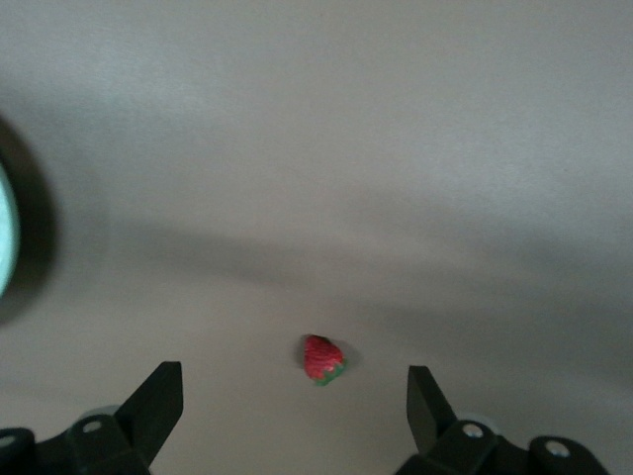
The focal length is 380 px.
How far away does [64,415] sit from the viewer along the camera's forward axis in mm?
320

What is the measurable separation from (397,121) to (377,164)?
0.033 meters

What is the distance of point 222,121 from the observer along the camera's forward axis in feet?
0.874

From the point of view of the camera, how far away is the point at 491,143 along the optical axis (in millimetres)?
272

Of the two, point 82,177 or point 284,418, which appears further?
point 284,418

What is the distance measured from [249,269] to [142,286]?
3.31 inches

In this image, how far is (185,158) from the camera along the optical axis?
0.272m

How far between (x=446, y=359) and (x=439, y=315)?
0.040 meters

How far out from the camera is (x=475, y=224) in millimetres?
285

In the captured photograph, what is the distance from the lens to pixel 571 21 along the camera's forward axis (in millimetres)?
254

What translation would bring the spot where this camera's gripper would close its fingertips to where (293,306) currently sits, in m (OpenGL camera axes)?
(-0.010, 0.012, -0.135)

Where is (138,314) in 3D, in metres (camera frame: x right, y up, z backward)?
(-0.142, -0.057, -0.299)

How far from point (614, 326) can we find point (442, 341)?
0.140 m

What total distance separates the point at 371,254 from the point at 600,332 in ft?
0.657

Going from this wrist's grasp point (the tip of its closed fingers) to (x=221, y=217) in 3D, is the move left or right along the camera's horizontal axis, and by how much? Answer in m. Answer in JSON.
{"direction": "left", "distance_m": 0.062}

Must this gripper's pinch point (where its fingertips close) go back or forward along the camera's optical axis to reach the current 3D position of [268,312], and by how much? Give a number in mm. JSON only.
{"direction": "forward", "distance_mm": 136}

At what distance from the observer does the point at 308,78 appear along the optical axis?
260mm

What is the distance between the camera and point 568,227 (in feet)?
0.942

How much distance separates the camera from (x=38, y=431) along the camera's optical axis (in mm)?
323

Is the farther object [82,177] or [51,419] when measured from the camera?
[51,419]

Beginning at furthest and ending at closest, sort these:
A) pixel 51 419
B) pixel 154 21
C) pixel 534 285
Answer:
1. pixel 51 419
2. pixel 534 285
3. pixel 154 21

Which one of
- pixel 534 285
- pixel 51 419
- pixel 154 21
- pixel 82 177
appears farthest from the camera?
pixel 51 419

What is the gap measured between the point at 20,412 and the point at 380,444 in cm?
30.5

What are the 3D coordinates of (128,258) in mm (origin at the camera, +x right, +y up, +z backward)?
(-145, -13, -289)

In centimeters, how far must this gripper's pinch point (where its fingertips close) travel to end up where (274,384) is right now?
16.3

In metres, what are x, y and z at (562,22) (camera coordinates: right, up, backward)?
(0.162, 0.147, -0.254)

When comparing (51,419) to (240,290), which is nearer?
(240,290)
